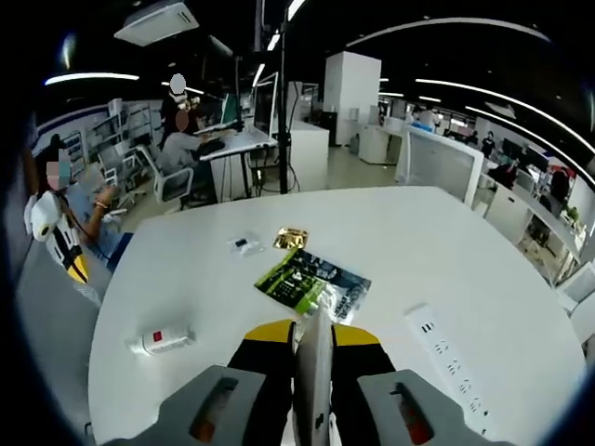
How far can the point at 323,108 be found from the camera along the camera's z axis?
422.2 centimetres

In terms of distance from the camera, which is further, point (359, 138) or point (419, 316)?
point (359, 138)

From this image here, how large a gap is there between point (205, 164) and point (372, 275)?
5.811 feet

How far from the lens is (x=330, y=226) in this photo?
0.449 metres

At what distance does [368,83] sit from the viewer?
133.85 inches

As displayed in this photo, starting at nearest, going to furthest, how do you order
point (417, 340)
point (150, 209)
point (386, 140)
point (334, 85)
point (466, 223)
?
1. point (417, 340)
2. point (466, 223)
3. point (150, 209)
4. point (386, 140)
5. point (334, 85)

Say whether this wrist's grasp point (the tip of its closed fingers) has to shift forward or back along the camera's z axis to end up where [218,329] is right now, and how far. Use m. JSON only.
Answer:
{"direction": "forward", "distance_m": 0.105}

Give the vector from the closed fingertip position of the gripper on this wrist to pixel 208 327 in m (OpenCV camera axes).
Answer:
(-0.158, 0.081, 0.105)

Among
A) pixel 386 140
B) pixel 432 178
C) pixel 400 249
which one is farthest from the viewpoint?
pixel 386 140

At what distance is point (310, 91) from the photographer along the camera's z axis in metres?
4.365

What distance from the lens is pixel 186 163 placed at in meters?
1.397

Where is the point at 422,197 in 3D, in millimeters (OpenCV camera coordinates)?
(413, -130, 630)

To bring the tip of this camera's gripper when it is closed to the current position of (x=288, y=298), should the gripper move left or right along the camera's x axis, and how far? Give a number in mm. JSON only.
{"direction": "left", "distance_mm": 44}

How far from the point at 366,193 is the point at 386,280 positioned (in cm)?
35.6

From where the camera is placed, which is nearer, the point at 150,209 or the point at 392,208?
the point at 392,208

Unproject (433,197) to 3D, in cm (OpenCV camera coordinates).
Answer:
(48.0, -13.8, 64.8)

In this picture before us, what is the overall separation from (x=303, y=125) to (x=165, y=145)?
152.0cm

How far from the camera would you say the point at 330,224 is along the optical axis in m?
0.458

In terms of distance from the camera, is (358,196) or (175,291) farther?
(358,196)

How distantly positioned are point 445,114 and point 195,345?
5.867 meters

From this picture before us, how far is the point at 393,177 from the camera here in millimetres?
2956

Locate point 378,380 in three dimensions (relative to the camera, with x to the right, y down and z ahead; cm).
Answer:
(2.4, 5.2, 5.2)

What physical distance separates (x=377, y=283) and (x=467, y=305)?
0.639ft

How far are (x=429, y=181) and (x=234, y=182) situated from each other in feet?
5.362

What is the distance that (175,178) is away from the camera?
1.334m

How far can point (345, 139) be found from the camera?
13.615 feet

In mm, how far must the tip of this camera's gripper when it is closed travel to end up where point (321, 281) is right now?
190
